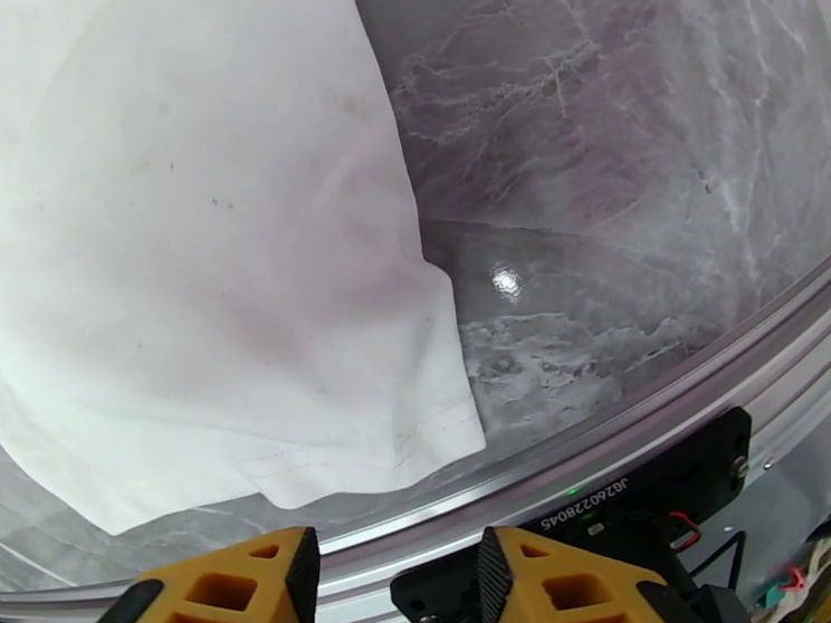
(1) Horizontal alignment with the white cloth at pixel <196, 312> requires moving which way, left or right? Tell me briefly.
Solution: Left.
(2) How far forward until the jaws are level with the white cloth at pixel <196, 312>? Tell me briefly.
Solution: 6.7 cm in the pointing direction.
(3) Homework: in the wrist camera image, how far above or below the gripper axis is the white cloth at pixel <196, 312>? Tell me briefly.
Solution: Move 2.1 cm up.
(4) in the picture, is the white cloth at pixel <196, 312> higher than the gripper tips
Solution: Yes.
